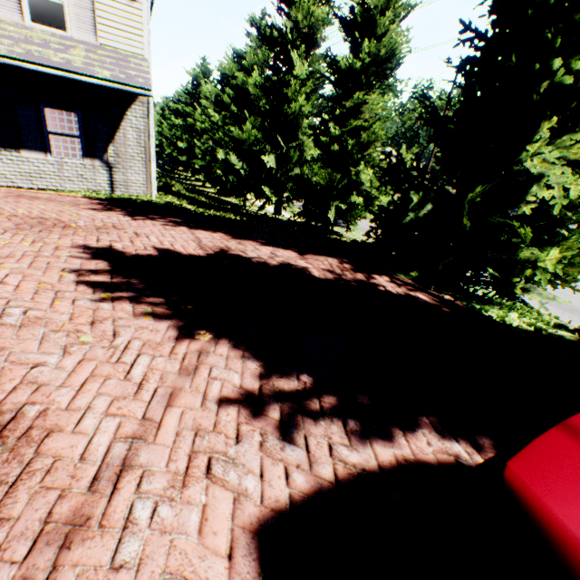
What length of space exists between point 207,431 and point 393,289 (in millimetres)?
4408

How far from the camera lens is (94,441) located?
6.45ft

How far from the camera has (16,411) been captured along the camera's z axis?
1.99 meters

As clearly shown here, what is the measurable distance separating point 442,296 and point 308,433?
4.07m

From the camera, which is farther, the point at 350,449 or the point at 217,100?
the point at 217,100

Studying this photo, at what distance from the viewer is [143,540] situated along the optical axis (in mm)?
1606

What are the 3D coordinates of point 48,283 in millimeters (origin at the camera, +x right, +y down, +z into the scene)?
(-2969, -84, 3564)

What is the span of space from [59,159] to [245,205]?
1273cm

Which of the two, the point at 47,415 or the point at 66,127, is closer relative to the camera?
the point at 47,415

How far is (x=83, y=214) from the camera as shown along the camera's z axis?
686 cm

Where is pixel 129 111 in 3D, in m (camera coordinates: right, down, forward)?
(-5.54, -6.17, 9.99)

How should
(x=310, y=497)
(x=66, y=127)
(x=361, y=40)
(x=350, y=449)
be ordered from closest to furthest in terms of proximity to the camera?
(x=310, y=497) < (x=350, y=449) < (x=361, y=40) < (x=66, y=127)

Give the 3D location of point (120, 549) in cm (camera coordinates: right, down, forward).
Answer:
(-90, 139, 155)

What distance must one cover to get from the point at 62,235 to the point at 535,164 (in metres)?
8.63

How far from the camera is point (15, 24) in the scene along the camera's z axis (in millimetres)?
8055

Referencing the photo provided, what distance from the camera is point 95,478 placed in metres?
1.79

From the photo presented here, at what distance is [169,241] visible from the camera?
582 cm

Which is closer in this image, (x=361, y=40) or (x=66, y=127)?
(x=361, y=40)

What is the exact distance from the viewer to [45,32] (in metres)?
8.38

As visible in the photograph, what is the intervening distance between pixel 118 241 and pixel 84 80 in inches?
249

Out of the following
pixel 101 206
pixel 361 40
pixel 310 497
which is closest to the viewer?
pixel 310 497

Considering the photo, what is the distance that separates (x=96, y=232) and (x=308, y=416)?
5.47 m

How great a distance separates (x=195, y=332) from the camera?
317 cm
